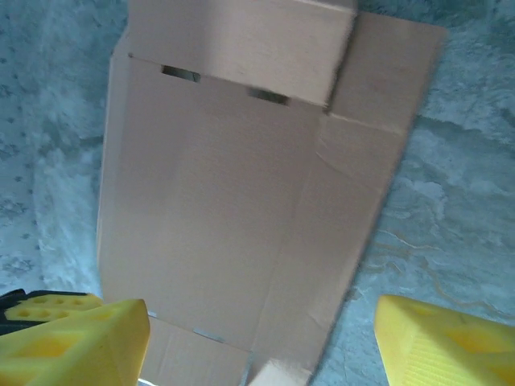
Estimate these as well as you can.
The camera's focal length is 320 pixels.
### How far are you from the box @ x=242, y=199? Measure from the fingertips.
10.0cm

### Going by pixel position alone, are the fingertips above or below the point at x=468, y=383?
above

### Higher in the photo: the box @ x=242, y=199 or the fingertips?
the box @ x=242, y=199

